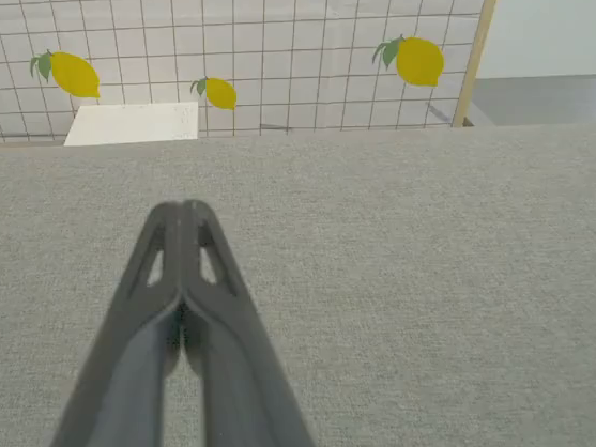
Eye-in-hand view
Which is closest to the camera between the spot at pixel (x=574, y=140) and the spot at pixel (x=273, y=87)?
Answer:
the spot at pixel (x=574, y=140)
is the camera less than 0.6 metres away from the spot at pixel (x=242, y=57)
Answer:
no
how far away is the spot at pixel (x=225, y=56) from the camera in this shot
No need to be exact.
Answer:
0.89 metres
How much more distant from the viewpoint is the spot at pixel (x=203, y=106) than the spot at pixel (x=405, y=332)? No need to be exact.
Answer:
0.67 metres
I'd like the distance from the camera to the spot at pixel (x=277, y=323). No need to be exact.
Answer:
0.28 metres
